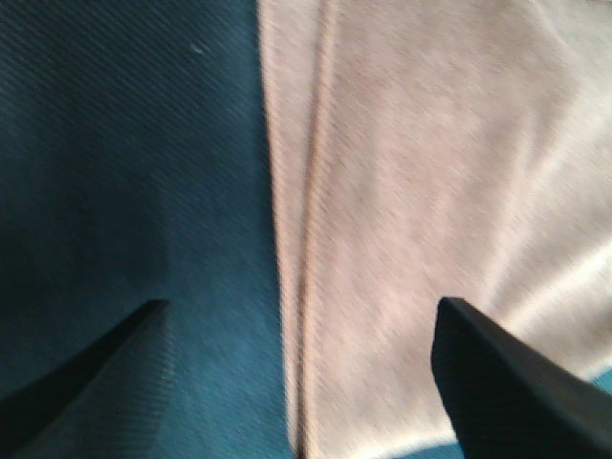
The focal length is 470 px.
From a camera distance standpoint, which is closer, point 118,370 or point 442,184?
point 118,370

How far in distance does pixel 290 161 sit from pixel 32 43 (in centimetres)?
7.2

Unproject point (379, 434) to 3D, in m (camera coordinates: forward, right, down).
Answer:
(0.187, 0.029, 0.089)

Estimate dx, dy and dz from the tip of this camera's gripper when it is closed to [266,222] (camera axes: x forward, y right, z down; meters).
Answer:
(0.026, -0.012, -0.027)

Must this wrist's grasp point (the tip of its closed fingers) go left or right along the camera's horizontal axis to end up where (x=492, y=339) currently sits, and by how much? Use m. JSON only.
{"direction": "right", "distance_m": 0.037}

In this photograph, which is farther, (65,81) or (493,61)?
(493,61)

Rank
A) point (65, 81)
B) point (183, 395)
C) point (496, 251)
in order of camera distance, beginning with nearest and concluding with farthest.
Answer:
1. point (65, 81)
2. point (183, 395)
3. point (496, 251)

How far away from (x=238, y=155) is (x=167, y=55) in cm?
3.2

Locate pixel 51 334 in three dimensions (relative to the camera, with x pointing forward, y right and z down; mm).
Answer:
(125, -67, 33)

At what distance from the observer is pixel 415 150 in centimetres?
16.5

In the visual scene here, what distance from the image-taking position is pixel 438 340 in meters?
0.118

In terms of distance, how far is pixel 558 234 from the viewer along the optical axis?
205mm

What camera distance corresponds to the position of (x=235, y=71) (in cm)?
13.2

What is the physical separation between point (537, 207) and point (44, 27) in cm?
18.4

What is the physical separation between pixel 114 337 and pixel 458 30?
0.142 m

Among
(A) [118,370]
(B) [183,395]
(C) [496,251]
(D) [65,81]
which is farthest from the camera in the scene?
(C) [496,251]

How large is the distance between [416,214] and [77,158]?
0.112 meters

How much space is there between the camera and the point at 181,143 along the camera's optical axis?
13.0cm

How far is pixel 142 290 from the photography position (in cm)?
13.3

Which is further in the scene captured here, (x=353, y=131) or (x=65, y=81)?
(x=353, y=131)

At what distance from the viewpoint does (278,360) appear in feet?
0.522

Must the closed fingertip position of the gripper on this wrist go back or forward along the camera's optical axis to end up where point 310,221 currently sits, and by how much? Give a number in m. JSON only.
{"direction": "forward", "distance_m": 0.033}

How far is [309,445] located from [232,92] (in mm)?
127

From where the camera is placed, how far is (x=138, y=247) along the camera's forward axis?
0.428ft

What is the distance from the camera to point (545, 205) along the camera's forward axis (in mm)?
198

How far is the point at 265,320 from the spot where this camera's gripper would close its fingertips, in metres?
0.036

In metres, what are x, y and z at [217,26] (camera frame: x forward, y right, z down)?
(0.127, -0.023, -0.049)
